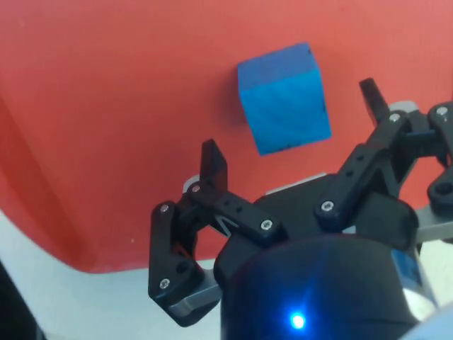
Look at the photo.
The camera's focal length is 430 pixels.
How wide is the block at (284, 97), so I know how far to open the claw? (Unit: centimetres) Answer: 4.6 centimetres
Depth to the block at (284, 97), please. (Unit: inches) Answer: 9.7 inches
